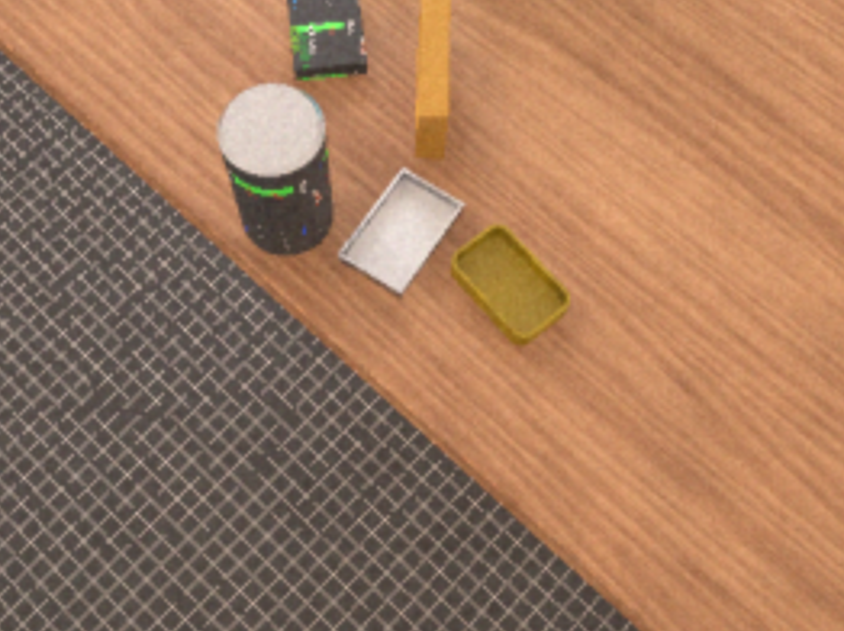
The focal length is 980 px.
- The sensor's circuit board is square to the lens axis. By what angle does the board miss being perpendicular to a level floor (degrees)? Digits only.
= 68
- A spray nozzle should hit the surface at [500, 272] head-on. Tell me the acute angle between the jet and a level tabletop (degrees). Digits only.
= 89
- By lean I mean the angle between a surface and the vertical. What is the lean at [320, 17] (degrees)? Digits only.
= 90
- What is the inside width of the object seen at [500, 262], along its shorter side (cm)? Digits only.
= 4.4
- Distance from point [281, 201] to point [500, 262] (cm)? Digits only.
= 16.9
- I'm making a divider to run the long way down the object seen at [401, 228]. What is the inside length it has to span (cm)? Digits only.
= 7.8
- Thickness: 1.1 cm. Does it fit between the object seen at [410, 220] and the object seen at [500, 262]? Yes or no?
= Yes
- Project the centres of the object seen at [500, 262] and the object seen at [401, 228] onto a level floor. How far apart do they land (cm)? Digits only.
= 8.5
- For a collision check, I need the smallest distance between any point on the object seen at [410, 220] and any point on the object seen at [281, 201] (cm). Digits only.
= 1.7
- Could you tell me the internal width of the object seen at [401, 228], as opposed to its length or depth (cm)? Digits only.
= 4.8
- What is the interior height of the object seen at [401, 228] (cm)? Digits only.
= 0.8
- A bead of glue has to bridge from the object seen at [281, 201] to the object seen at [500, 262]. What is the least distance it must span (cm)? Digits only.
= 9.0
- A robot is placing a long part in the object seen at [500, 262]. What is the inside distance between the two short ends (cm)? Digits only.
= 7.4
